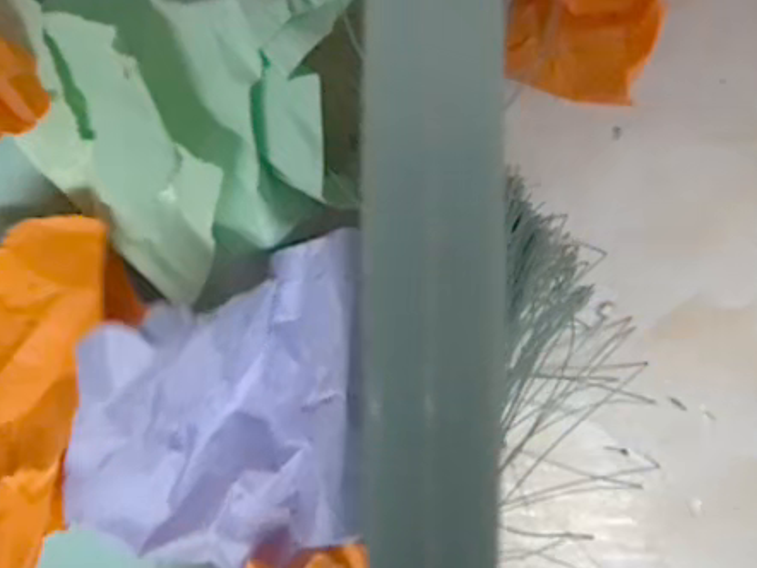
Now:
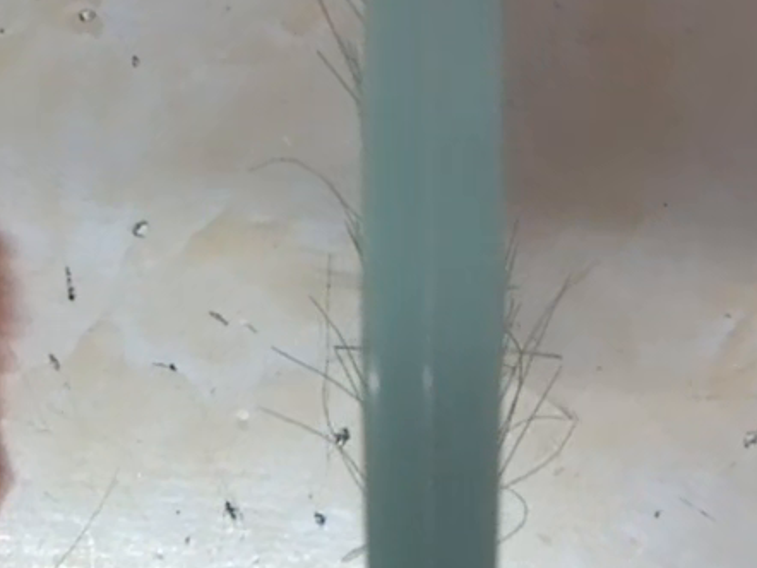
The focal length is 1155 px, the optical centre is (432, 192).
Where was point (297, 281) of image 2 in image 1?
out of view
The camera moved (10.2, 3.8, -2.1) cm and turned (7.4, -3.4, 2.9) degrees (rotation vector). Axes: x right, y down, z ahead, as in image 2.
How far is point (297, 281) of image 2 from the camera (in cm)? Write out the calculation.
In image 1: out of view, so can't triangulate
Depth ≈ 22.3 cm
